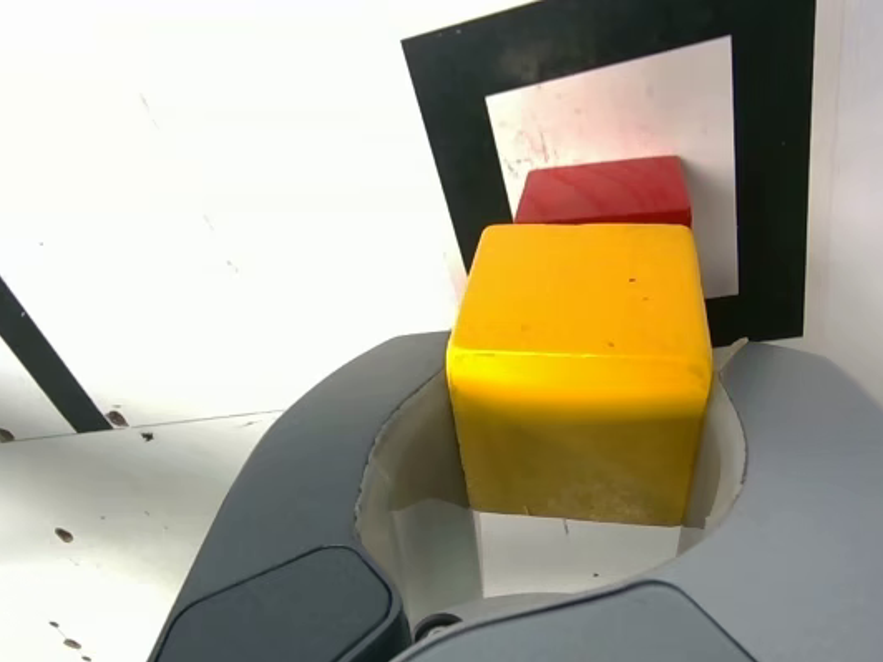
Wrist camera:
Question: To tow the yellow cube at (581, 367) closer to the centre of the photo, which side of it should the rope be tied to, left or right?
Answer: left

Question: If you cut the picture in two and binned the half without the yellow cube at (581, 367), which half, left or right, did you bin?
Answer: left

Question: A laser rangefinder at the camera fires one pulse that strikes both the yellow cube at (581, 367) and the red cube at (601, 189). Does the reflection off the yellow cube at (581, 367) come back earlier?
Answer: yes

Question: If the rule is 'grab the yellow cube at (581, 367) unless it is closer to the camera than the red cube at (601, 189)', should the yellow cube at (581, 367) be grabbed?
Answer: no

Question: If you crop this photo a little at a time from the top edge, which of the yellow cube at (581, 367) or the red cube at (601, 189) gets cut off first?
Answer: the red cube

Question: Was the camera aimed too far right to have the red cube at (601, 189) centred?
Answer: no

